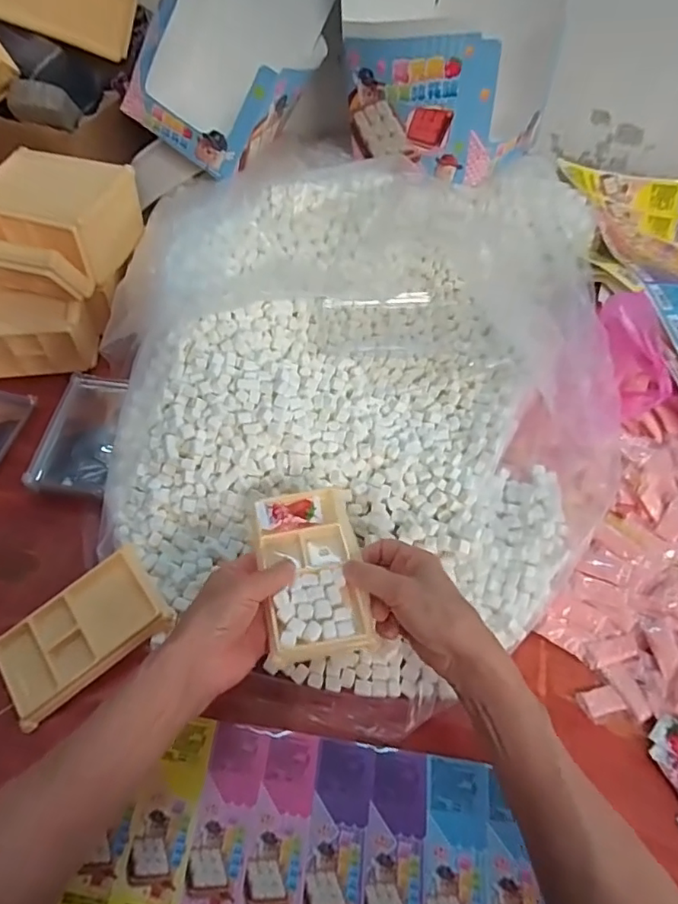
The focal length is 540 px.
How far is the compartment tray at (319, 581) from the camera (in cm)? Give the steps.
Edges: (293, 493), (326, 657)
Actual span: about 13.1 cm
Span in the image = sqrt((326 - 293)^2 + (657 - 493)^2) = 167 px
Depth = focal length * actual span / span in the image = 540 * 13.1 / 167 = 42.4 cm
